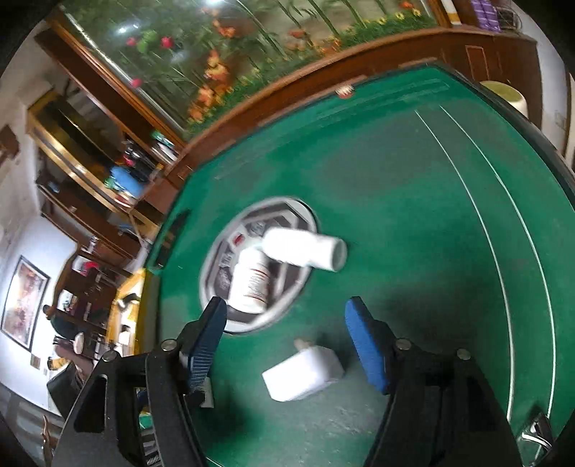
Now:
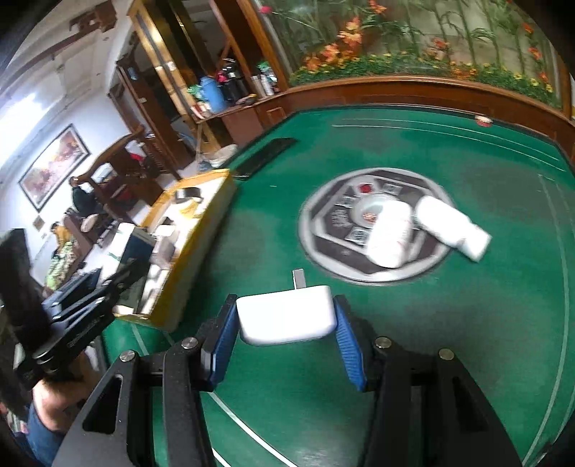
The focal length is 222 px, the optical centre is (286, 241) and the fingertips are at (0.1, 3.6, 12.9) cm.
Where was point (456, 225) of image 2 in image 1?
[300, 246]
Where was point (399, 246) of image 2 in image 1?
[250, 298]
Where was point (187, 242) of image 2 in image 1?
[136, 344]
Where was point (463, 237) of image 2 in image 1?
[308, 257]
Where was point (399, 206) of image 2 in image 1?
[248, 253]
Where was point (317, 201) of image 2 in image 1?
[208, 269]
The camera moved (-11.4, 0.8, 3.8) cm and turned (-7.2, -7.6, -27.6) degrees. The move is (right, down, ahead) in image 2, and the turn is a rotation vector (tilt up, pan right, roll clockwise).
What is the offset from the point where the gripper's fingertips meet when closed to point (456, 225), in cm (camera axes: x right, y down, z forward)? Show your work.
In image 1: (300, 246)
Lens distortion: too large to triangulate
Estimated depth ≈ 15.3 cm
Right of the camera ≈ 15.1 cm
Down from the camera ≈ -1.4 cm
Offset = (right, down, depth) − fingertips = (15.1, -1.4, 15.3) − (0.1, 3.6, 12.9) = (15.0, -5.0, 2.4) cm
Between the fingers? no
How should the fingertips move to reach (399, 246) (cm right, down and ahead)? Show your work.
In image 1: (250, 298)
Lens distortion: too large to triangulate
Estimated depth ≈ 16.4 cm
Right of the camera ≈ 9.3 cm
Down from the camera ≈ 0.4 cm
Offset = (right, down, depth) − fingertips = (9.3, 0.4, 16.4) − (0.1, 3.6, 12.9) = (9.2, -3.2, 3.5) cm
Between the fingers? no
